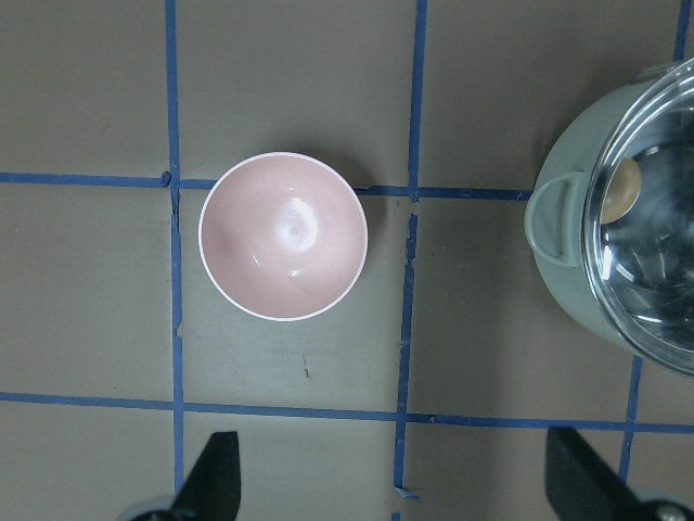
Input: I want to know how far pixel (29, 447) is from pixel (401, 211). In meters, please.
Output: approx. 0.484 meters
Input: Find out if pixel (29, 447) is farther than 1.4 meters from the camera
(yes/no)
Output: no
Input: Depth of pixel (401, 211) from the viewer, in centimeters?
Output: approx. 50.0 centimeters
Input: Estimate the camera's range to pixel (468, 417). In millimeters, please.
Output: approx. 530 millimeters
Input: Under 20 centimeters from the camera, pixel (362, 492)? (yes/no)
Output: no
